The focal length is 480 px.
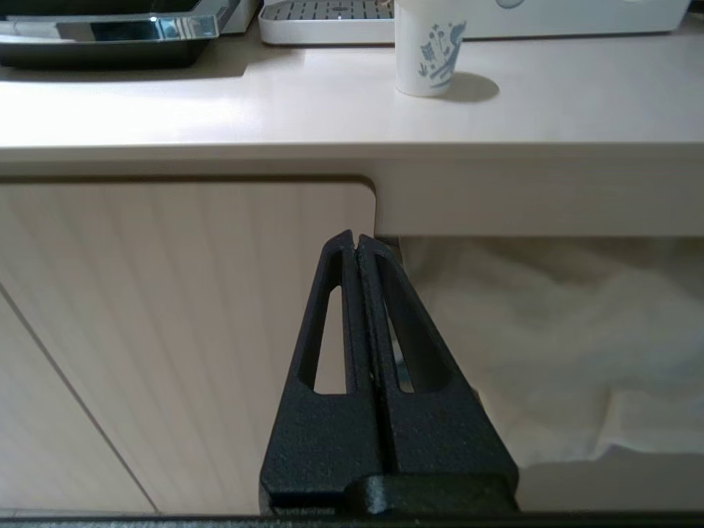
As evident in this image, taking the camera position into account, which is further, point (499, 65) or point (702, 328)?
point (702, 328)

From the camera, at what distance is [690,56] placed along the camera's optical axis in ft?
1.807

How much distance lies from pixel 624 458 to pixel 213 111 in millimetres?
844

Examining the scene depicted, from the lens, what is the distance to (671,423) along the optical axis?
762 mm

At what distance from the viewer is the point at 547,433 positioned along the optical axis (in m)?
0.760

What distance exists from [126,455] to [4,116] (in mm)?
586

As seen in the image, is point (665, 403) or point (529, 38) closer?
point (529, 38)

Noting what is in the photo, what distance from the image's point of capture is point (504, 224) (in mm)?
473

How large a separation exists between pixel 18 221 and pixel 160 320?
0.585ft

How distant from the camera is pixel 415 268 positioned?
0.738 m

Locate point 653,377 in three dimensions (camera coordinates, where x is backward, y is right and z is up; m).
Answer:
(-0.766, 0.463, -0.175)

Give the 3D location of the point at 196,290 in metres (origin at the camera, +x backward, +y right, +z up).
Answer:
(-0.504, -0.168, -0.028)

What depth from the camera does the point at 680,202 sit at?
45.5 centimetres

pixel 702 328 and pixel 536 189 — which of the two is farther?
pixel 702 328

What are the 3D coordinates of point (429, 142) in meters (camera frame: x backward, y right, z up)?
(-0.404, 0.063, 0.101)

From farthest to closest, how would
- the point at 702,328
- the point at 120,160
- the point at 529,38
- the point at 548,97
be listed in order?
the point at 702,328 → the point at 529,38 → the point at 548,97 → the point at 120,160

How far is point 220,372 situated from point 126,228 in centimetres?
24.7

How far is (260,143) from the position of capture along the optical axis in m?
0.398

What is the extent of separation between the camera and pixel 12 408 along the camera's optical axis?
2.229ft

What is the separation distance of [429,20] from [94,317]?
0.473m

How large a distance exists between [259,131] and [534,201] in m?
0.258

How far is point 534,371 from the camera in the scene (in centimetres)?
75.9

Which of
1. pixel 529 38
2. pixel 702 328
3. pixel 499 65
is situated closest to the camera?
pixel 499 65
